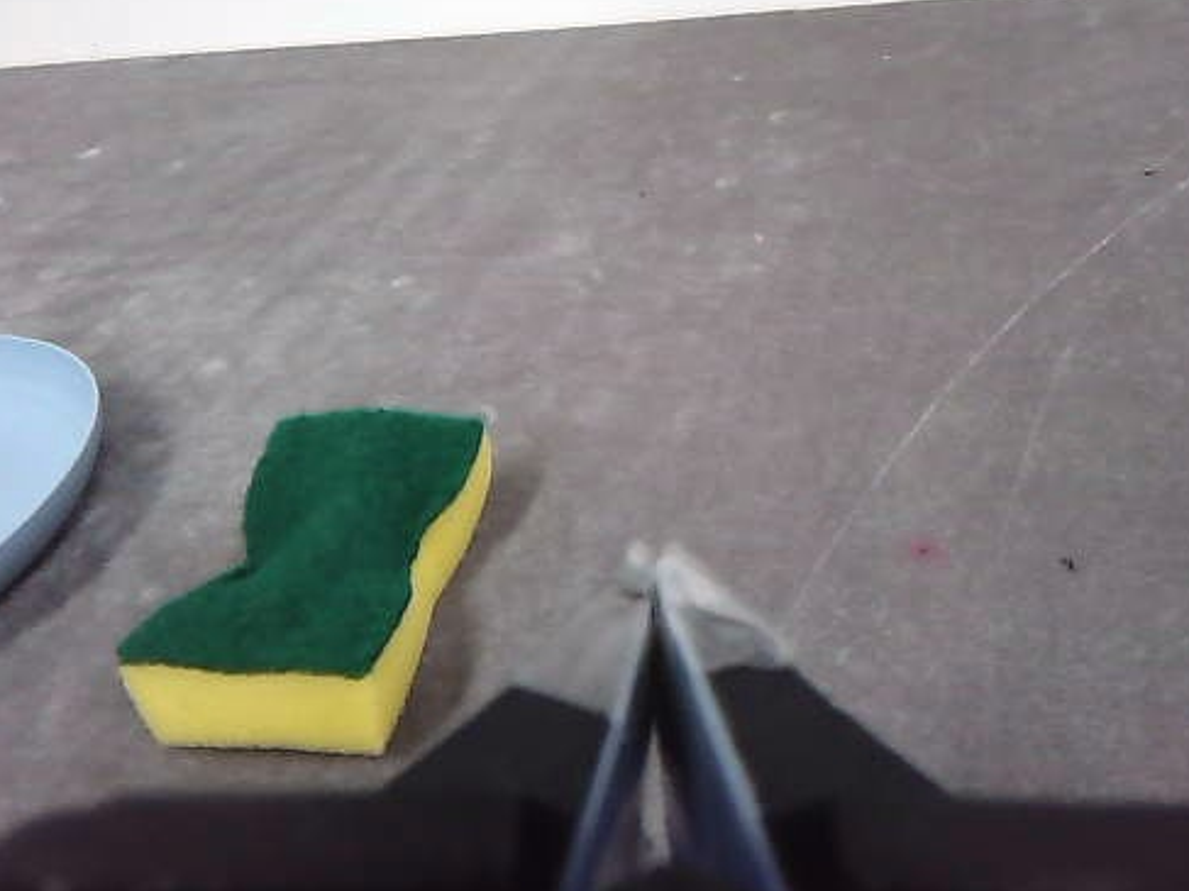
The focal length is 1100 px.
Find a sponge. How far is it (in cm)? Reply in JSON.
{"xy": [291, 652], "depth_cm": 26.5}
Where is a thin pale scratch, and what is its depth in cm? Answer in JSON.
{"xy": [1156, 203], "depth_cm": 45.3}
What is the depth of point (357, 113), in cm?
68.7
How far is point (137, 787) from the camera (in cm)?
27.1
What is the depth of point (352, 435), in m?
0.321
